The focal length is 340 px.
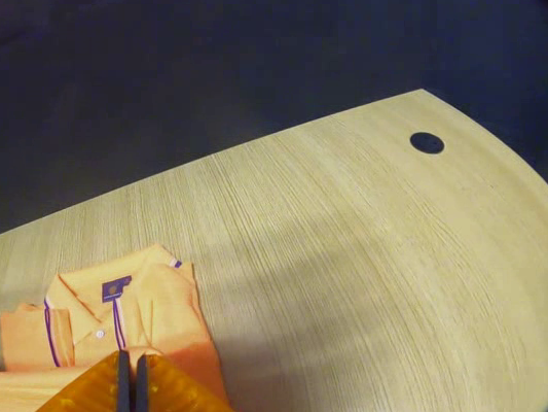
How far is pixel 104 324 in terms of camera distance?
29.5 centimetres

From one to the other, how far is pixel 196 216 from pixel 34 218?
303 millimetres

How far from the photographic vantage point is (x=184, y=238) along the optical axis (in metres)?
0.387

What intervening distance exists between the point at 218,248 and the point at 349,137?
27.7cm

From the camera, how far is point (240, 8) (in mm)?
328

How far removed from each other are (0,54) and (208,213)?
34.0cm

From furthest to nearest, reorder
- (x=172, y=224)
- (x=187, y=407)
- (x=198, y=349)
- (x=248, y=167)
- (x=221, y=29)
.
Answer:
(x=248, y=167) → (x=172, y=224) → (x=221, y=29) → (x=198, y=349) → (x=187, y=407)

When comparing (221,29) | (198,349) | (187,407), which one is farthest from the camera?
(221,29)

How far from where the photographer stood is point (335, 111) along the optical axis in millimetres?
516

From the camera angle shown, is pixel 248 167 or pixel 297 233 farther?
pixel 248 167

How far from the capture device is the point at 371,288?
0.301 meters

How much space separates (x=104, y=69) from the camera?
32.0cm

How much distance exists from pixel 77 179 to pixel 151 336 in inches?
12.24

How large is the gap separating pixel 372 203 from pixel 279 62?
22.8 centimetres

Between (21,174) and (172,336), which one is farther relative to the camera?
(21,174)

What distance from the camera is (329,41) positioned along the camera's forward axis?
0.407 metres

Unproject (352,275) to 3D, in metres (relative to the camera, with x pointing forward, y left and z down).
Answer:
(0.315, -0.081, 0.072)

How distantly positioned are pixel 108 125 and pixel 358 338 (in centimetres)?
40.0

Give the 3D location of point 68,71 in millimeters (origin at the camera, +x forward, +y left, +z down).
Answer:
(300, 219, -185)

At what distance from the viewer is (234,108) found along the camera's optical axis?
442 millimetres

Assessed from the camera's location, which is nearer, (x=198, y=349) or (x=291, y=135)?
(x=198, y=349)

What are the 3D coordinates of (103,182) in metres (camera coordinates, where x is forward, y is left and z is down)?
(0.453, 0.256, -0.043)

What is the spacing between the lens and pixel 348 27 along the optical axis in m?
0.396
